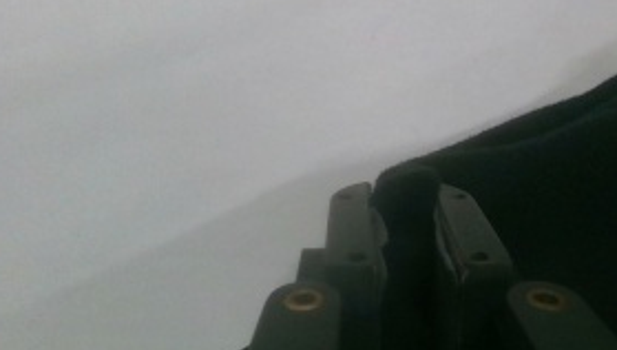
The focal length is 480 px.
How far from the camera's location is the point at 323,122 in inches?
5.28

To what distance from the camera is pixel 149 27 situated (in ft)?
0.462

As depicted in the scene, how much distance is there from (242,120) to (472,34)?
0.297 feet

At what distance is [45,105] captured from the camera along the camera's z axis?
4.80 inches

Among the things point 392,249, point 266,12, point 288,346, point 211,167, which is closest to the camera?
point 288,346

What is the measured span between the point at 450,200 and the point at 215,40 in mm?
84

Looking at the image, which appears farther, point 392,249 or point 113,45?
point 113,45

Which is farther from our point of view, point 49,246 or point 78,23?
point 78,23

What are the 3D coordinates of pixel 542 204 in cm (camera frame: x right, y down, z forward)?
(6.5, 0.8, 12.6)

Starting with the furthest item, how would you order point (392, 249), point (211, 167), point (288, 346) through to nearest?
point (211, 167) > point (392, 249) > point (288, 346)

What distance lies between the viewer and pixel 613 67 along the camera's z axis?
17.3 cm

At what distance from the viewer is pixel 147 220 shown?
11.1 cm

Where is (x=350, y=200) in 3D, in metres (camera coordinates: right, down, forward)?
(0.009, 0.006, 0.105)

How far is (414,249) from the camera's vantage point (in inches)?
3.72

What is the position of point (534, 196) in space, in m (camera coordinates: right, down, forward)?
(0.062, 0.006, 0.127)

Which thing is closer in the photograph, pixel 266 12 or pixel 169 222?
pixel 169 222

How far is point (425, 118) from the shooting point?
14.2 cm

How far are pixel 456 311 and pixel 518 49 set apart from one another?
12.4 cm

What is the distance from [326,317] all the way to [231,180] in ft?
0.195

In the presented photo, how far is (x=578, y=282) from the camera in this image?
0.119m

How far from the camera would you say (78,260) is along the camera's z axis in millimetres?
104

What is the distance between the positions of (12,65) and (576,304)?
0.443 ft

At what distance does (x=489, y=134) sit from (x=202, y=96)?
83 millimetres
